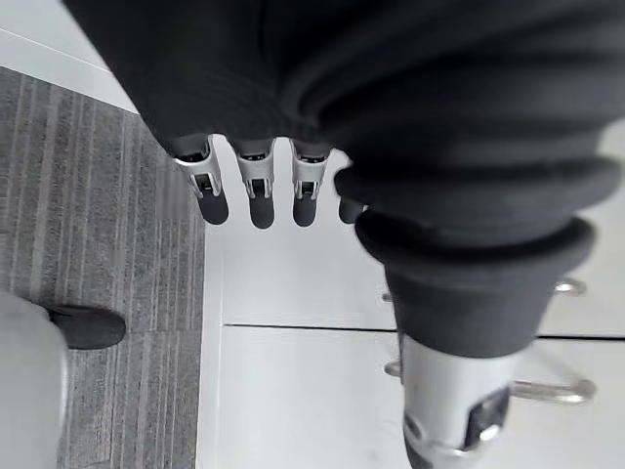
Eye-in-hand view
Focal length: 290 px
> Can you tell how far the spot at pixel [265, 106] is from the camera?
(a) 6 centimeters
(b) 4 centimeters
(a) 6 centimeters
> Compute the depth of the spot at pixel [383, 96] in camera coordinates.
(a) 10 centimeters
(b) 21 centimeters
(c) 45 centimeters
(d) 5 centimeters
(d) 5 centimeters
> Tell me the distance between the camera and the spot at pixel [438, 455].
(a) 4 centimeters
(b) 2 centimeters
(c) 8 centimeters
(c) 8 centimeters
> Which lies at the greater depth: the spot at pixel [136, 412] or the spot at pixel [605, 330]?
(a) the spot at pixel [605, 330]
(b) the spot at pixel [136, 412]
(b) the spot at pixel [136, 412]
